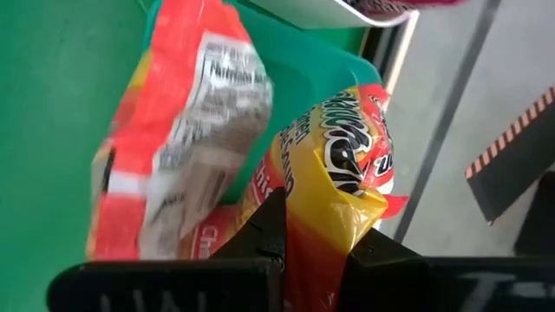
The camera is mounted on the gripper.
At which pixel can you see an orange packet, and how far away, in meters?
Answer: (x=333, y=216), 0.07 m
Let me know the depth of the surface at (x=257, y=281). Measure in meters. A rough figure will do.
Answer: 0.04 m
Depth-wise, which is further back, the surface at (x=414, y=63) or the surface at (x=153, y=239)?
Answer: the surface at (x=414, y=63)
